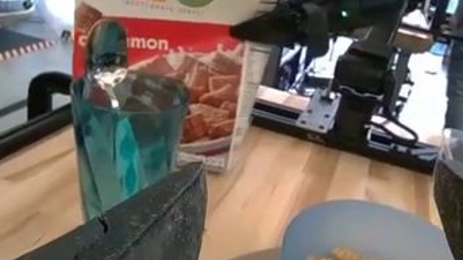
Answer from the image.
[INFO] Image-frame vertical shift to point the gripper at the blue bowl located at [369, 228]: down
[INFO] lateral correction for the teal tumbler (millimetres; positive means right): -123
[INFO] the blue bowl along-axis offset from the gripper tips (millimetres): 263
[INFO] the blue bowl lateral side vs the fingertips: right
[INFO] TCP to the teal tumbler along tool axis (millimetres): 193
